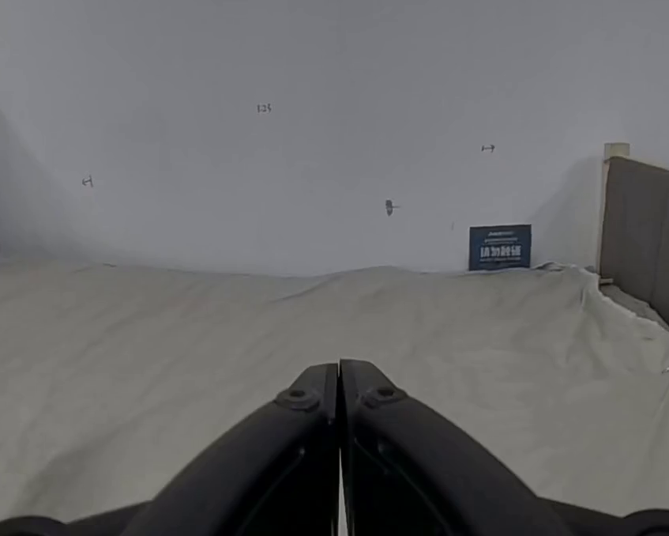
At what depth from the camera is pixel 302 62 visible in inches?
43.48

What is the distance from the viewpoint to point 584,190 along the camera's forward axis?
110.9cm

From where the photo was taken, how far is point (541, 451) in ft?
1.719

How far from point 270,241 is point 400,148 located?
0.453 m

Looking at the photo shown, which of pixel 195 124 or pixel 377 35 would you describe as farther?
pixel 195 124

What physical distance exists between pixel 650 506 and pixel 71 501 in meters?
0.673

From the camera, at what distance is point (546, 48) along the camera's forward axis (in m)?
0.996

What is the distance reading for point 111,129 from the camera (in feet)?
4.093

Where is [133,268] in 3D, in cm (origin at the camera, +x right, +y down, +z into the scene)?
(-60.6, 2.0, 128.6)

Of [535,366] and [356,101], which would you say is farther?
[356,101]

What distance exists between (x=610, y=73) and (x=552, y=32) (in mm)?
206

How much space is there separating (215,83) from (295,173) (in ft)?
1.136

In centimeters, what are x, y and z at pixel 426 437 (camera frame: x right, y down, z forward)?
(1.6, 3.1, 7.8)

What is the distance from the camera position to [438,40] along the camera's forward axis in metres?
1.034

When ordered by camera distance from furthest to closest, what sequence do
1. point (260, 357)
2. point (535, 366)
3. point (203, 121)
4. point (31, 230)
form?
1. point (31, 230)
2. point (203, 121)
3. point (260, 357)
4. point (535, 366)

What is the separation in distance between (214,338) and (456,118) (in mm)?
799

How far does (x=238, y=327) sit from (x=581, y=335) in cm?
67.4

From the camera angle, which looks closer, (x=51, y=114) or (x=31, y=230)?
(x=51, y=114)

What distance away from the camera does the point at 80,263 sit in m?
1.321

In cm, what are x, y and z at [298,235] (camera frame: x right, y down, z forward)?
(-10.0, -9.1, 126.4)

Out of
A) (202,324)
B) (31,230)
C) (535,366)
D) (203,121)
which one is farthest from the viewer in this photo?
(31,230)

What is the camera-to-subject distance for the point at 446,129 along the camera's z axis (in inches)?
43.75

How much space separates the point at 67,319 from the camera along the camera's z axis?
938mm
